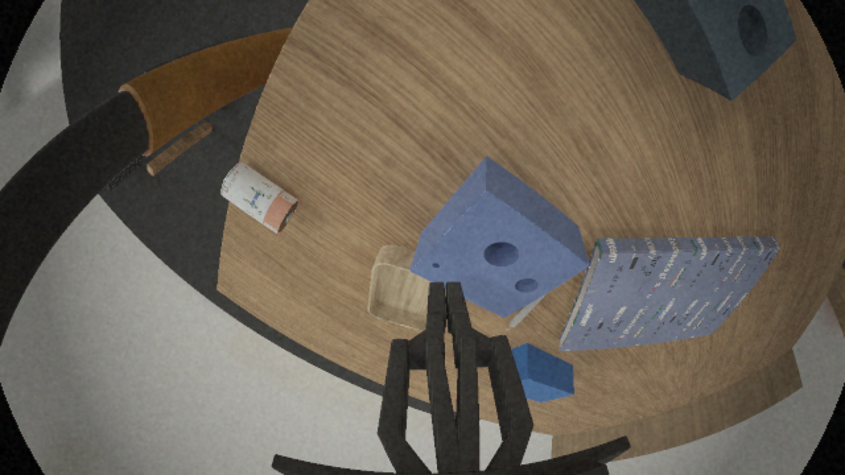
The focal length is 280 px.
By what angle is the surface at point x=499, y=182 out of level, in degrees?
90°.

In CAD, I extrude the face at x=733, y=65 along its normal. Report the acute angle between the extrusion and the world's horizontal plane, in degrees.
90°.

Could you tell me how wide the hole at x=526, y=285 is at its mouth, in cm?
1.6 cm.

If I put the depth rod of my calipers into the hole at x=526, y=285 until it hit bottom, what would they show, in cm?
0.7 cm.

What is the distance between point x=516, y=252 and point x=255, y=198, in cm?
19.1 cm.

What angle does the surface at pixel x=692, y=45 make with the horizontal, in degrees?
90°.

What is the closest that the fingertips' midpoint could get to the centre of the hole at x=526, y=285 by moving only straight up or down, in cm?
5.4 cm.

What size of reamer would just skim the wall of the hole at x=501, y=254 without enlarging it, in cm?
2.1 cm.

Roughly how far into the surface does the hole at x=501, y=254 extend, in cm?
1.7 cm.

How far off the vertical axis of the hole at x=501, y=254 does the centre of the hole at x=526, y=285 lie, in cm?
3.5 cm.

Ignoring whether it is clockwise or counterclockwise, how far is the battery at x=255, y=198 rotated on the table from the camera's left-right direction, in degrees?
35°.

